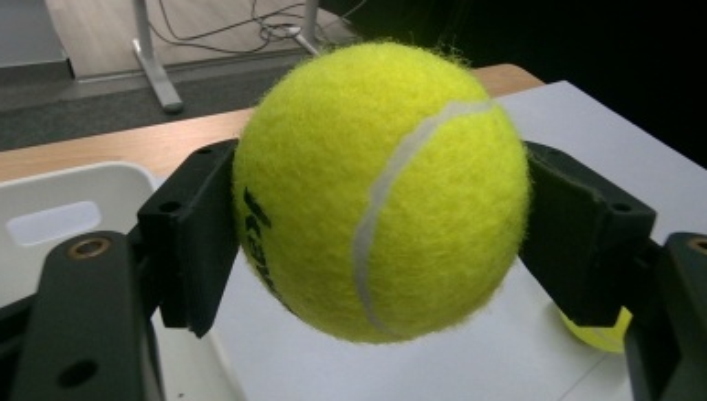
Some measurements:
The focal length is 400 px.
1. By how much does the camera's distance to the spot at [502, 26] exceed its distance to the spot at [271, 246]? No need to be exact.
1300 mm.
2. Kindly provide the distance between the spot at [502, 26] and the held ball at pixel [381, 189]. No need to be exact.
1532 mm.
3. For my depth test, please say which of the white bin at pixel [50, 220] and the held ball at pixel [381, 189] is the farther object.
The white bin.
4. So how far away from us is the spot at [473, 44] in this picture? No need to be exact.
1513 mm.
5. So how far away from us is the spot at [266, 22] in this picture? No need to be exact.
2236 mm.
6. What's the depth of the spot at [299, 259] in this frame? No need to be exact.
80 mm.
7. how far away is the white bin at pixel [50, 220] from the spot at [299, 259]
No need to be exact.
284 mm.
